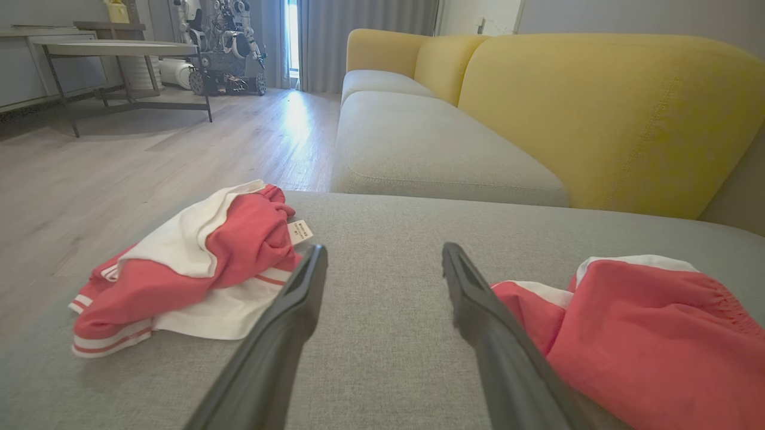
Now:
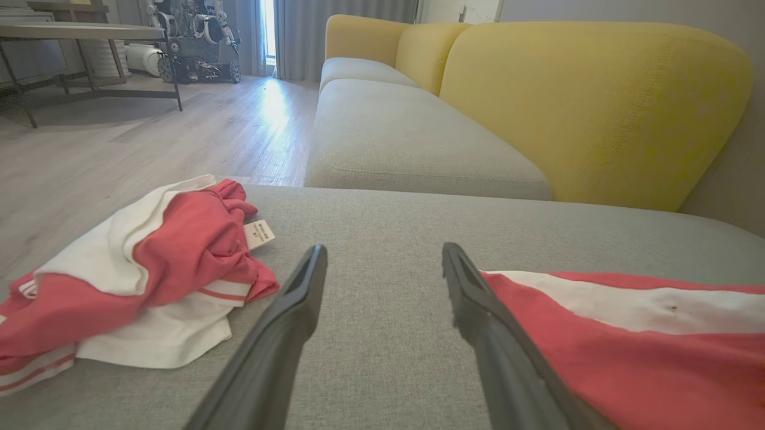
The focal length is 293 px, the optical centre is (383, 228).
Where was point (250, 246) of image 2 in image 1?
[292, 242]
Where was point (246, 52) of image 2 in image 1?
[271, 65]
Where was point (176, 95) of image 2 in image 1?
[206, 107]
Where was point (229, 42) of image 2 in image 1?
[256, 56]
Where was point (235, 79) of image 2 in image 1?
[261, 91]
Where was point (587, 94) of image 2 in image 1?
[604, 104]
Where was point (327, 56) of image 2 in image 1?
[348, 69]
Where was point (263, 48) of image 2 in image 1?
[287, 62]
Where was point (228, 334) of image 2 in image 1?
hidden
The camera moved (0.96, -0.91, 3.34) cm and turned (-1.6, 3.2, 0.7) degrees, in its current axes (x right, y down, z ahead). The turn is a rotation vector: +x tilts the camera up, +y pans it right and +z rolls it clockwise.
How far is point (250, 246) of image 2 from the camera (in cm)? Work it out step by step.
Same point in image 1: (292, 242)
Lens distortion: small
Corrected for the turn = (292, 242) rotated by (1.6, -3.2, -0.7) degrees = (274, 235)
Shift in x = 274 - 250 = 24 px
Pixels from centre = 274 - 383 = -109 px
Depth = (focal length * move right - pixels from centre * move ahead) / shift = (293 * 0.96 - (-109) * 3.34) / 24 = (281.28 - (-364.06)) / 24 = 645.34 / 24 = 26.9 cm
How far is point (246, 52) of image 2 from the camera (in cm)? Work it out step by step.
Same point in image 1: (271, 65)
Lens distortion: small
Corrected for the turn = (271, 65) rotated by (1.6, -3.2, -0.7) degrees = (248, 52)
Shift in x = 248 - 246 = 2 px, too small to triangulate
Estimated depth: about 314.4 cm
